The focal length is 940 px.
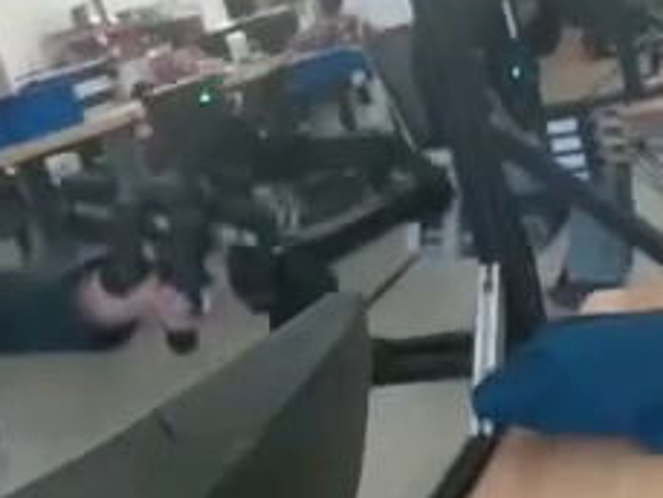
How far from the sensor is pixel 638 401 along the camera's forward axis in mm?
692

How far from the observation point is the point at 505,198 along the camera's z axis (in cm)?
83.0

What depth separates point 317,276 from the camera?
1036 millimetres

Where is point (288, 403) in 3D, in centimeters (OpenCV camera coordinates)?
(-0.3, 1.2, 7.8)

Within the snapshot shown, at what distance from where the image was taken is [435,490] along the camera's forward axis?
735 mm

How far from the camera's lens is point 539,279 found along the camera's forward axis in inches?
33.74

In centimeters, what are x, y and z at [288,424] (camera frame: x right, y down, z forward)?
(-0.3, 1.4, 7.7)

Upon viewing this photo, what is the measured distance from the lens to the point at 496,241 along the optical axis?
0.84m

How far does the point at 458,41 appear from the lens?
794mm

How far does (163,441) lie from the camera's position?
0.07m

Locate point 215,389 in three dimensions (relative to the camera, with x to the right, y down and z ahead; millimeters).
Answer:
(-9, 12, 83)

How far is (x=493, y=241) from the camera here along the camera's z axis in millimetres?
844
